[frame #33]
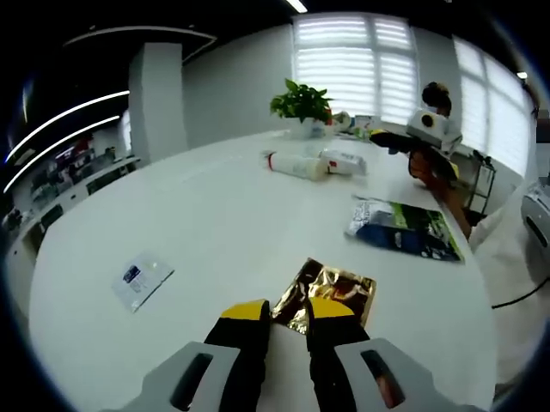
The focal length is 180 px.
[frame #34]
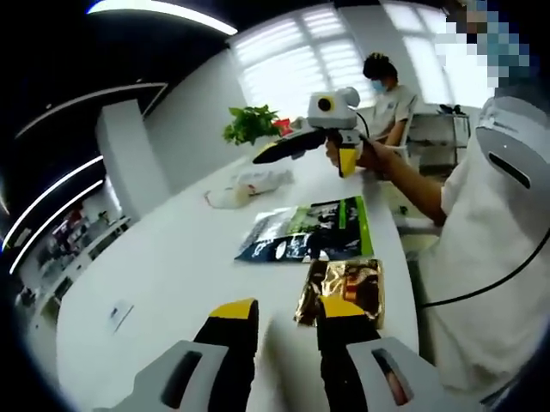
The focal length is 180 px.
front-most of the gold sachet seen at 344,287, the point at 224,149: the gold sachet seen at 344,287
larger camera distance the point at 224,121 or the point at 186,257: the point at 224,121
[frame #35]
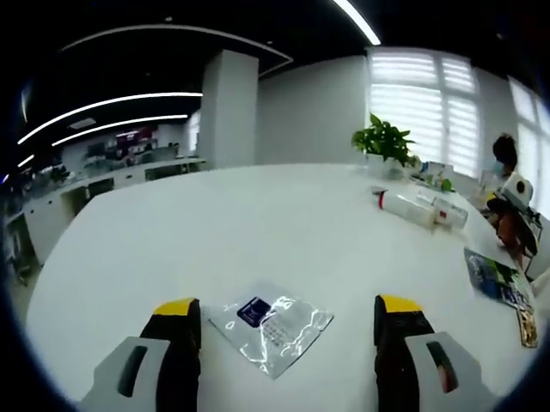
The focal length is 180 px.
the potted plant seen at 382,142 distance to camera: 32.7 in
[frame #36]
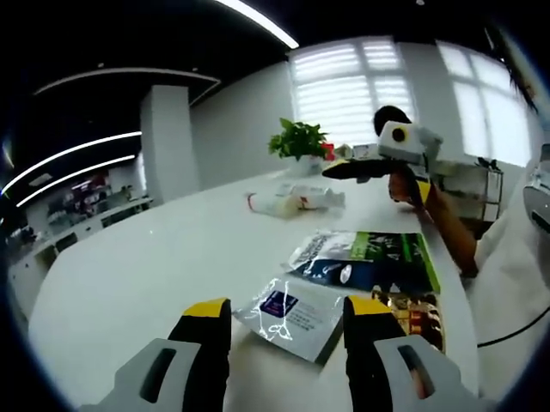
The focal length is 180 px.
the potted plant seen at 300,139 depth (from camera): 39.0 in
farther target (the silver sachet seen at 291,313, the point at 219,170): the point at 219,170
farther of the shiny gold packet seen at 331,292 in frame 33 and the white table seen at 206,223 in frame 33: the white table
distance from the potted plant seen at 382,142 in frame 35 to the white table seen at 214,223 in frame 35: 37.7 in
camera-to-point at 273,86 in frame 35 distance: 118.0 in
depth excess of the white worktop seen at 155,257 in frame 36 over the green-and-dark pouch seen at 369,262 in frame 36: 3.0 in
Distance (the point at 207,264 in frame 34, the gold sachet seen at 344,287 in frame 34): 6.8 in
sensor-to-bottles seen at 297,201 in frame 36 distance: 14.1 in
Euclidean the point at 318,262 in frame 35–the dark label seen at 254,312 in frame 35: 3.4 in
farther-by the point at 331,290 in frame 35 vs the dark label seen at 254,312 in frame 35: 0.9 in
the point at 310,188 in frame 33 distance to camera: 12.0 in
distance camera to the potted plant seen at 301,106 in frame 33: 34.2 in
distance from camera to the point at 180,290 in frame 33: 5.1 in
